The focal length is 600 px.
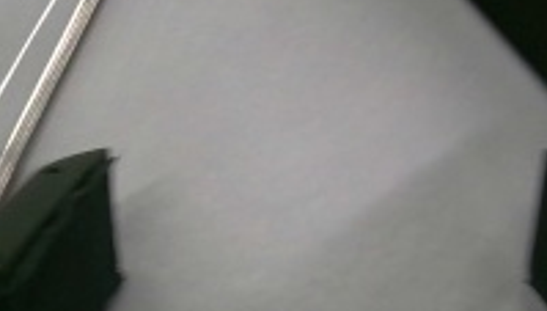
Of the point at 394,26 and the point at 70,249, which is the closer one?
the point at 70,249

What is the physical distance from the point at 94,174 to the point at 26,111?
42 mm

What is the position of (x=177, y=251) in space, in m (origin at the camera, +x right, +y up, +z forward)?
(-0.018, -0.018, 0.111)

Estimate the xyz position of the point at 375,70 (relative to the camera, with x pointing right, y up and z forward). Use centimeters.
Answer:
(2.2, 1.8, 12.7)

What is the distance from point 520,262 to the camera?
0.376 feet

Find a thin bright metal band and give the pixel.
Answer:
[50, 72]

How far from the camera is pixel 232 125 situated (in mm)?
121

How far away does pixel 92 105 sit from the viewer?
12.0cm

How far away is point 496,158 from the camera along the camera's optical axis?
12.2cm

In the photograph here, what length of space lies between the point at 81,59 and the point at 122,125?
18 millimetres

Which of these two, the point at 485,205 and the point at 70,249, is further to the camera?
the point at 485,205

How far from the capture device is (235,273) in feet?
0.36

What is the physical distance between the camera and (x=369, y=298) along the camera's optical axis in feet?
0.36

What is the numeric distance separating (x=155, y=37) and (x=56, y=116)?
26mm

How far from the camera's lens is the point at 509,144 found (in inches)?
4.84

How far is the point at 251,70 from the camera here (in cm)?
12.5
